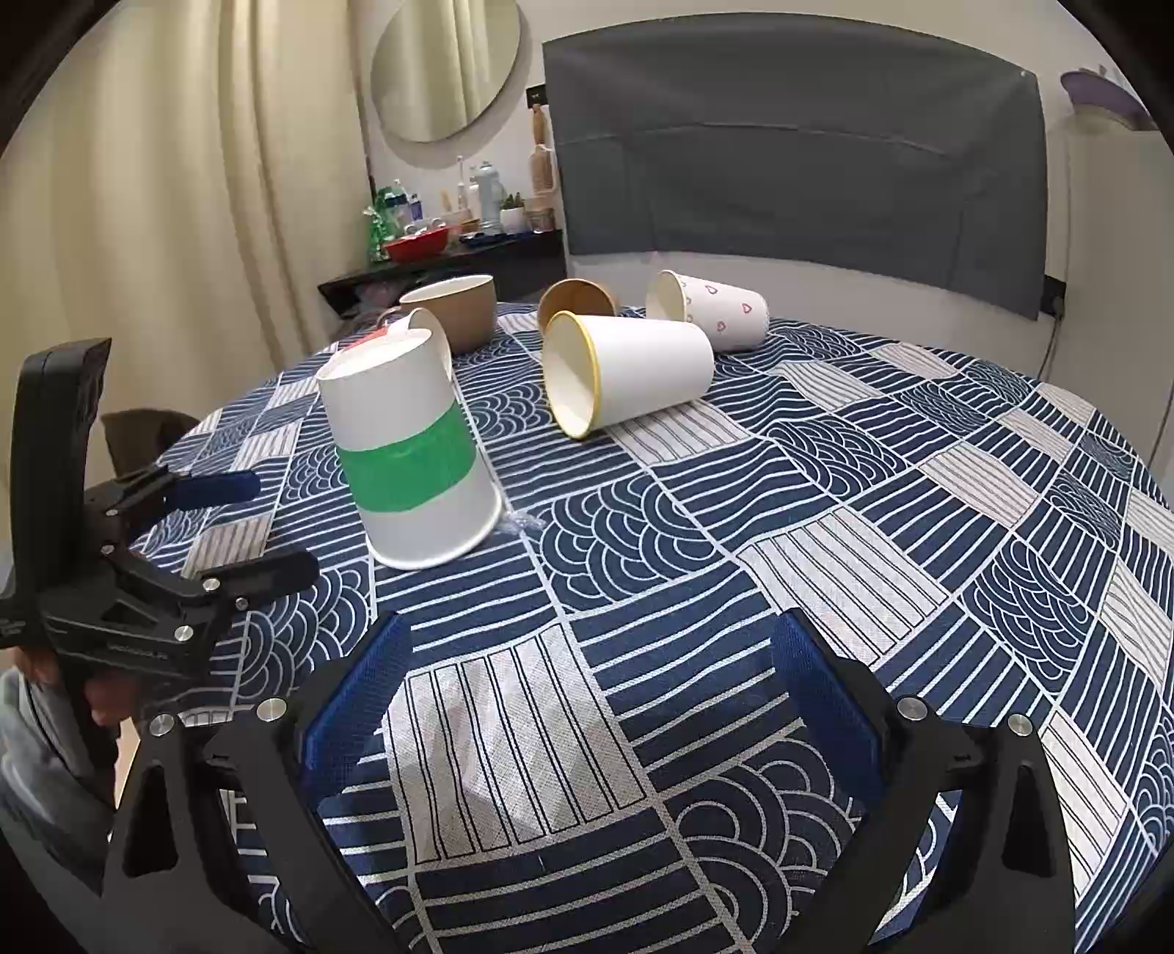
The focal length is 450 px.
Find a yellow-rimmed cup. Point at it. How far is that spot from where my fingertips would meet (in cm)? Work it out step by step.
Where the fingertips would meet: pixel (589, 612), depth ≈ 12.9 cm
Yellow-rimmed cup: pixel (609, 369), depth ≈ 23.0 cm
Forward = object depth - fingertip depth = 23.0 - 12.9 = 10.1 cm
Right of the fingertips ≈ 1.1 cm
Down from the fingertips ≈ -9.8 cm
Distance = sqrt(forward^2 + right^2 + down^2) = sqrt(10.1^2 + 1.1^2 + (-9.8)^2) = 14.1 cm
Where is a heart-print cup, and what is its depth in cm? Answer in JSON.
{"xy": [731, 316], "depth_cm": 33.3}
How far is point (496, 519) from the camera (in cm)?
21.1
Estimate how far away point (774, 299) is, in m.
0.874
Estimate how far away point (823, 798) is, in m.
0.096
